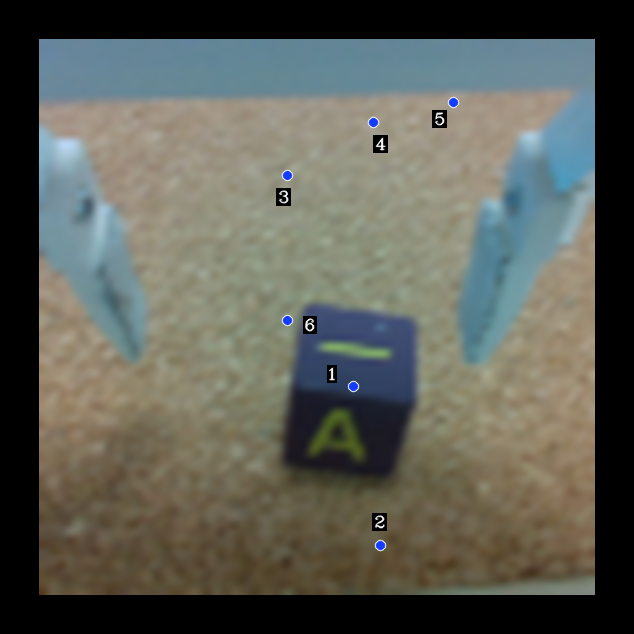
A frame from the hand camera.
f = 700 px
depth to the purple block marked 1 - 19.6 cm
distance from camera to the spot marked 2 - 20.4 cm
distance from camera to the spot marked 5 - 40.9 cm
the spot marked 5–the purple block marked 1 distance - 26.6 cm
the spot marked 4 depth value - 38.3 cm
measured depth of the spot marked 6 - 26.7 cm
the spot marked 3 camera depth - 33.8 cm
